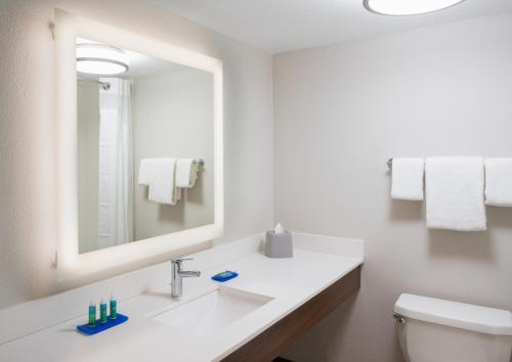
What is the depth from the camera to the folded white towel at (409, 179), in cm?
211.3
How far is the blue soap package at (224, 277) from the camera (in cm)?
200.4
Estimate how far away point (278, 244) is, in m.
2.396
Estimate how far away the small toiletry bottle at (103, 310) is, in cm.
143.9
